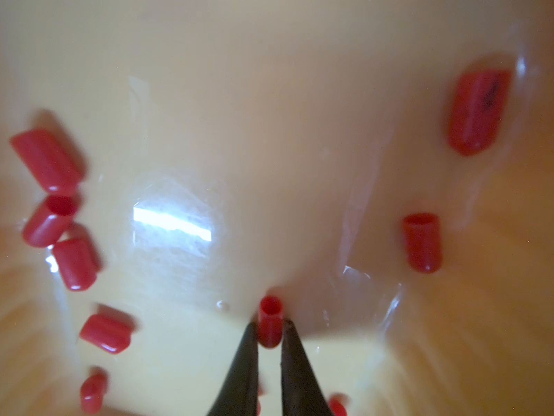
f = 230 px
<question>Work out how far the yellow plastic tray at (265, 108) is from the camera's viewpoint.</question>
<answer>6.3 cm</answer>
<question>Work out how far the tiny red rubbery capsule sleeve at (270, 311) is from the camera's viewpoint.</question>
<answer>8.8 cm</answer>
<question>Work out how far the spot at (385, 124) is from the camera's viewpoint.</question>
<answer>6.5 cm</answer>
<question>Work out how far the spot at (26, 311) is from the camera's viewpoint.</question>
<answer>8.4 cm</answer>
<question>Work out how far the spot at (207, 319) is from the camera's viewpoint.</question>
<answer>9.3 cm</answer>
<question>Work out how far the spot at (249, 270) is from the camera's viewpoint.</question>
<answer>8.4 cm</answer>
